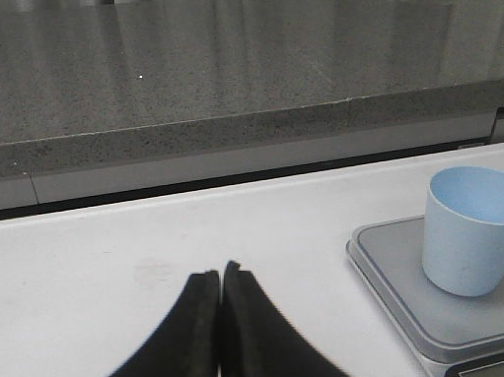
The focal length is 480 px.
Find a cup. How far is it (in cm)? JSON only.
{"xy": [475, 229], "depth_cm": 33.8}
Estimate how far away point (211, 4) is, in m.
0.985
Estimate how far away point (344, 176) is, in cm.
60.5
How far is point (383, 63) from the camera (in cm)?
65.6
